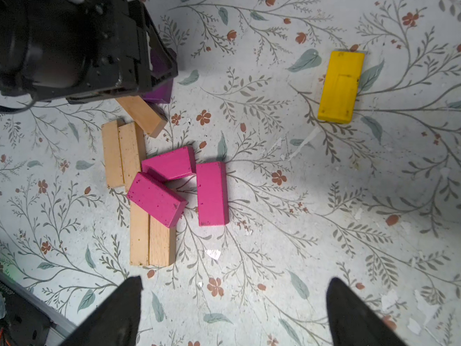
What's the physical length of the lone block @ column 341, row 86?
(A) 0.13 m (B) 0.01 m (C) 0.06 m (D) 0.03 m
C
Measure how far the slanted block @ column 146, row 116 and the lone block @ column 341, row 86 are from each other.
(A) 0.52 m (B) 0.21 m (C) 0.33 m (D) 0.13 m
B
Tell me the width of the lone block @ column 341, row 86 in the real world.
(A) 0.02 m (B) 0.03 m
B
